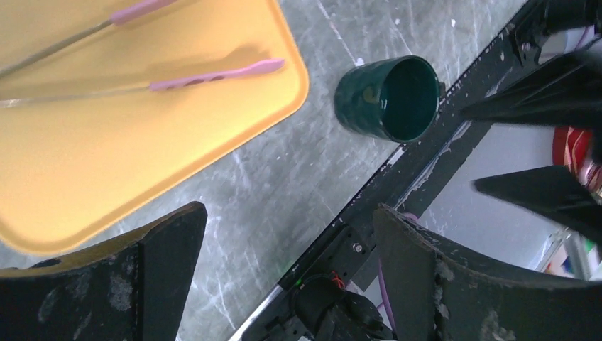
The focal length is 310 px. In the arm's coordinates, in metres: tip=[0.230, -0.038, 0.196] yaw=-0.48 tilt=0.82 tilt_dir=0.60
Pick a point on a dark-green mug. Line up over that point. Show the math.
Dark-green mug: pixel (390, 91)
Where the gripper would land: (214, 158)
Offset right in the picture ≈ 0.215 m
Offset up in the picture ≈ 0.072 m
Picture right, in the arm's axes = (cos(yaw), sin(yaw)) = (cos(-0.48), sin(-0.48)) = (0.887, -0.462)
Picture up, in the arm's axes = (-sin(yaw), cos(yaw)) = (0.462, 0.887)
Move = offset right × picture right + offset up × picture up = 0.215 × (0.887, -0.462) + 0.072 × (0.462, 0.887) = (0.224, -0.035) m
New position = tip + move = (0.230, -0.038) + (0.224, -0.035) = (0.454, -0.073) m
Distance to move = √(0.224² + (-0.035)²) = 0.227 m
Lined up before the move (within 0.02 m)? 0.227 ≥ 0.02, so no
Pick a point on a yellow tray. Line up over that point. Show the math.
Yellow tray: pixel (96, 153)
Where the gripper would land: (214, 158)
Offset right in the picture ≈ -0.101 m
Offset up in the picture ≈ 0.010 m
Picture right, in the arm's axes = (cos(yaw), sin(yaw)) = (cos(-0.48), sin(-0.48)) = (0.887, -0.462)
Picture up, in the arm's axes = (-sin(yaw), cos(yaw)) = (0.462, 0.887)
Move = offset right × picture right + offset up × picture up = -0.101 × (0.887, -0.462) + 0.010 × (0.462, 0.887) = (-0.085, 0.056) m
New position = tip + move = (0.230, -0.038) + (-0.085, 0.056) = (0.145, 0.018) m
Distance to move = √((-0.085)² + 0.056²) = 0.102 m
Lined up before the move (within 0.02 m)? 0.102 ≥ 0.02, so no
